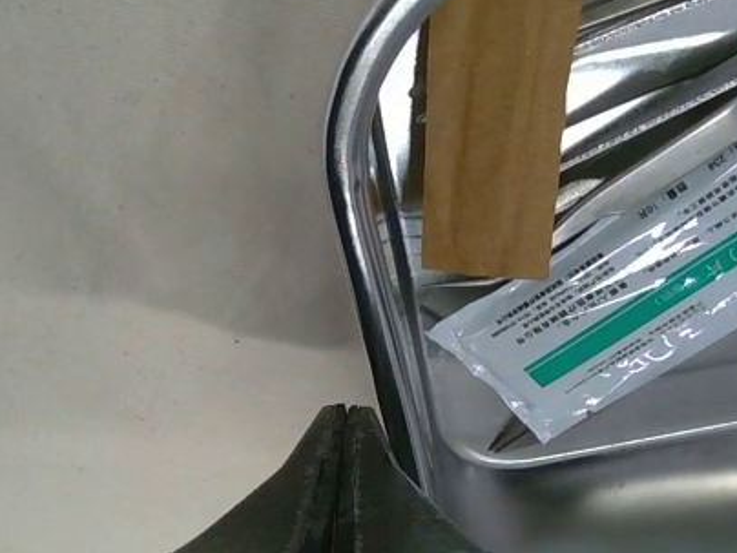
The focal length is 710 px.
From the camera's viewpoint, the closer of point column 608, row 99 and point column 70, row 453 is point column 608, row 99.
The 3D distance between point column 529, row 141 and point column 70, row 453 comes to 13.9 centimeters.
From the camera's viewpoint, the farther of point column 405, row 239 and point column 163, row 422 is point column 163, row 422.
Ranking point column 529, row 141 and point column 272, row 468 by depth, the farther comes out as point column 272, row 468.
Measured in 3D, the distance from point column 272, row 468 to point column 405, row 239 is 8.3 centimeters.
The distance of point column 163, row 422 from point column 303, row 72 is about 9.7 centimeters.
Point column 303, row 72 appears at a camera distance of 12.6 centimeters.
